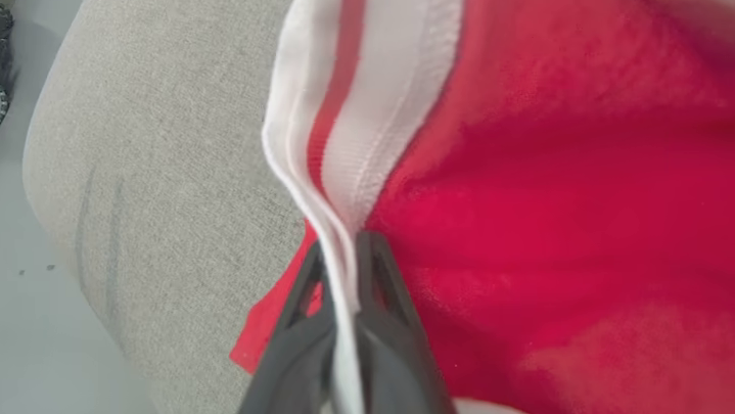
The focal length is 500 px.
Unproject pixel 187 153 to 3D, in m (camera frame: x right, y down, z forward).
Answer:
(-0.091, -0.026, 0.248)

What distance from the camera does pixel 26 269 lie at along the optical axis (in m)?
1.18

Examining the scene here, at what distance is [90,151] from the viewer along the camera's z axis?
328 millimetres

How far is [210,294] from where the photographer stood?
8.50 inches

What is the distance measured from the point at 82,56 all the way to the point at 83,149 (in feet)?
0.37

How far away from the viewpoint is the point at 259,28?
239 millimetres

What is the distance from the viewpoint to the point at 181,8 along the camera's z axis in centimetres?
30.3

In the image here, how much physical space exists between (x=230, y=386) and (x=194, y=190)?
0.298 feet

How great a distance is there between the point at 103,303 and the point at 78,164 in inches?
4.38

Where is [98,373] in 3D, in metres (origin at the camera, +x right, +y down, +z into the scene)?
(-0.494, 0.307, 0.924)

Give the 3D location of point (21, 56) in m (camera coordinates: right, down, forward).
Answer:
(-1.131, -0.488, 1.540)

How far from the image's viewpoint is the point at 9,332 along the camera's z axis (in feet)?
3.75

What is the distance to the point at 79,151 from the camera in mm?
344

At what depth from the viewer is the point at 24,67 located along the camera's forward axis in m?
1.50

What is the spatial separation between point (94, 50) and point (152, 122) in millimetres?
163

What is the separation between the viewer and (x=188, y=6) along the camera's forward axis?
0.30 m

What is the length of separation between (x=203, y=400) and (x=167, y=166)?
117 mm
